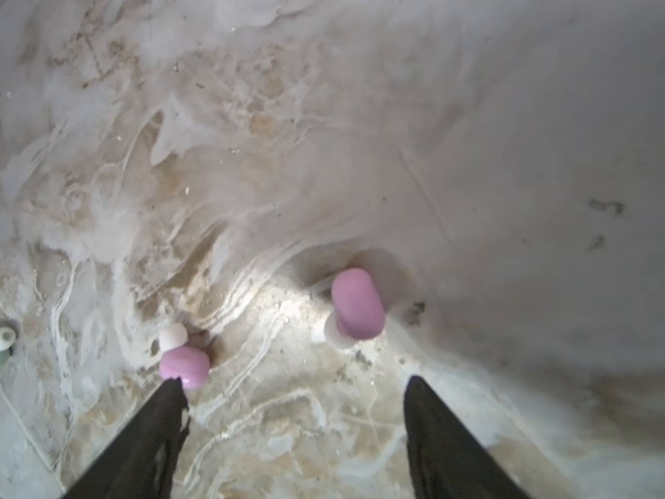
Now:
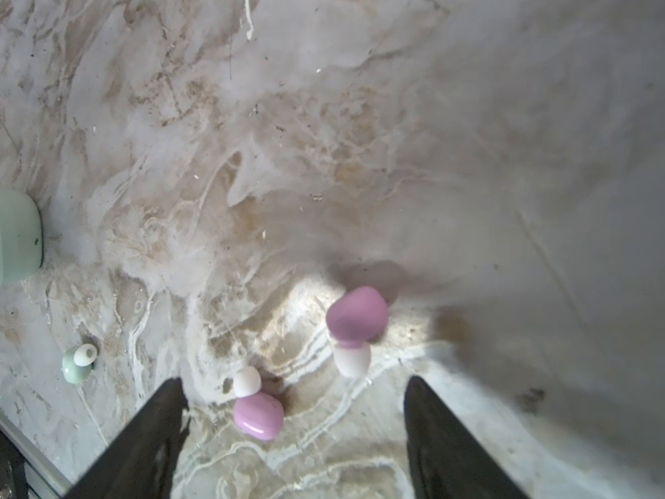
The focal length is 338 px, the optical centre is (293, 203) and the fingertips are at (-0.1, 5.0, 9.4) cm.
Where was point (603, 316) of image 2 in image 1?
[463, 232]
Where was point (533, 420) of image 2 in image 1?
[417, 330]
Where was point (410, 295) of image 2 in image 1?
[318, 233]
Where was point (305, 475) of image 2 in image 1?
[232, 422]
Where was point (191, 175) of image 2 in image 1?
[114, 137]
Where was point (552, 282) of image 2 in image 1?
[426, 208]
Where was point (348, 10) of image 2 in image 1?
out of view
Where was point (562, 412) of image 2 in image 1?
[438, 319]
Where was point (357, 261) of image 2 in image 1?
[271, 208]
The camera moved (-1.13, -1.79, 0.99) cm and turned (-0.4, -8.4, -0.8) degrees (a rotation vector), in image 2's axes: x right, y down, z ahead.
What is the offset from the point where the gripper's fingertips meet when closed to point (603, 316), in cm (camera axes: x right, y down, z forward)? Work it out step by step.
Match in image 1: (463, 232)
Lens distortion: small
Corrected for the turn = (463, 232) rotated by (0.4, 8.4, 0.8) degrees = (530, 235)
Shift in y = 235 − 316 = -81 px
Pixels from centre = 235 − 203 = 32 px
Depth = (focal length × move down − pixels from centre × move ahead) ÷ shift = (338 × (-1.79) − 32 × 0.99) ÷ (-81) = (-605.02 − 31.68) ÷ (-81) = -636.7 ÷ (-81) = 7.9 cm
Right of the camera ≈ 7.2 cm
Down from the camera ≈ 2.4 cm
From the fingertips = (right, down, depth) − fingertips = (7.2, 2.4, 7.9) − (-0.1, 5.0, 9.4) = (7.3, -2.6, -1.5) cm
Would the fingertips close on that exact spot? no
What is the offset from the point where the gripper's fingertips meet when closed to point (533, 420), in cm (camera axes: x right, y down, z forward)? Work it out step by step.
Match in image 1: (417, 330)
Lens distortion: small
Corrected for the turn = (417, 330) rotated by (0.4, 8.4, 0.8) degrees = (474, 338)
Shift in y = 338 − 420 = -82 px
Pixels from centre = 338 − 203 = 135 px
Depth = (focal length × move down − pixels from centre × move ahead) ÷ shift = (338 × (-1.79) − 135 × 0.99) ÷ (-82) = (-605.02 − 133.65) ÷ (-82) = -738.67 ÷ (-82) = 9.0 cm
Right of the camera ≈ 6.4 cm
Down from the camera ≈ 5.4 cm
From the fingertips = (right, down, depth) − fingertips = (6.4, 5.4, 9.0) − (-0.1, 5.0, 9.4) = (6.5, 0.4, -0.4) cm
Would the fingertips close on that exact spot? no
